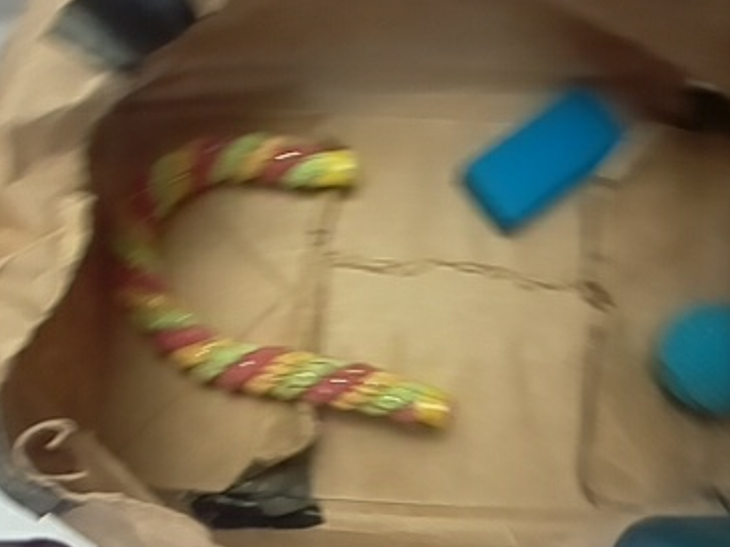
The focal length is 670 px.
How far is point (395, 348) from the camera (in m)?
0.249
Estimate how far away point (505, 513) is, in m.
0.242
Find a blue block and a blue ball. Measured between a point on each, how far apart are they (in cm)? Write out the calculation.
Blue block: at (543, 157), depth ≈ 24.5 cm
Blue ball: at (718, 360), depth ≈ 22.5 cm
Gap in the image plane ≈ 9.3 cm
Depth gap = 24.5 - 22.5 = 2.0 cm
Straight-line distance = sqrt(gap in the image plane^2 + depth gap^2) = sqrt(9.3^2 + 2.0^2) = 9.5 cm
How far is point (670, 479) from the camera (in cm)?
24.1
